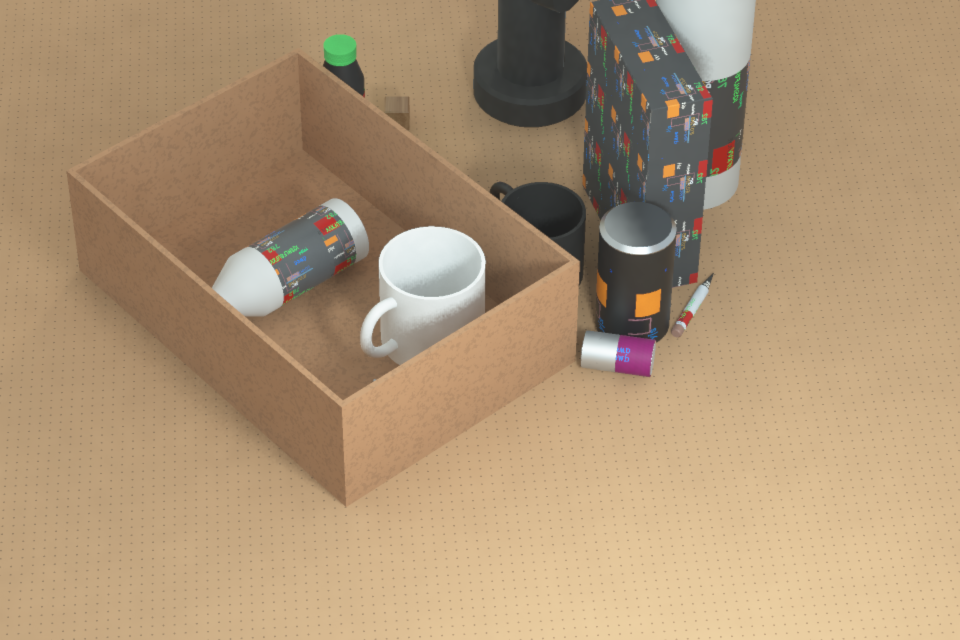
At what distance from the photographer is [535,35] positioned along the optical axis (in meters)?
2.589

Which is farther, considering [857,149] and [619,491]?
[857,149]

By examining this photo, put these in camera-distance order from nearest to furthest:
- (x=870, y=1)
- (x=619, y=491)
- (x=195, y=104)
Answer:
1. (x=619, y=491)
2. (x=195, y=104)
3. (x=870, y=1)

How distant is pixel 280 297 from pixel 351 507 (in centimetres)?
22.9

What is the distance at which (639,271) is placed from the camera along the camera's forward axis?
235.9cm

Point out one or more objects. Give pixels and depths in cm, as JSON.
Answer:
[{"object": "block", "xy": [398, 110], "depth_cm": 262.3}, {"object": "box", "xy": [646, 122], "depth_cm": 234.6}]

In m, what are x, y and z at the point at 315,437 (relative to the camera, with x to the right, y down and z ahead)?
(-0.136, 0.097, 2.277)

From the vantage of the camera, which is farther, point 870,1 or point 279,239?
point 870,1

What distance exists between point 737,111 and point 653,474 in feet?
1.223

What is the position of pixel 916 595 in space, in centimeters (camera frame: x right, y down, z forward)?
(35.3, 22.3, 223.1)

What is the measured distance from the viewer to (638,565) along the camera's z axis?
225.2 centimetres

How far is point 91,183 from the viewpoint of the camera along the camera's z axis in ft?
7.995

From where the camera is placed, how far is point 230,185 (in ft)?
8.430

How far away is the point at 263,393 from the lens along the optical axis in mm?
2316

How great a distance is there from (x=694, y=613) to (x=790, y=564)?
0.316ft

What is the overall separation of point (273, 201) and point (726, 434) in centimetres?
49.7

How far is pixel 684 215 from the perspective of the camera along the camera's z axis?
7.957ft

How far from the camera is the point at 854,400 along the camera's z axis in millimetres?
2386
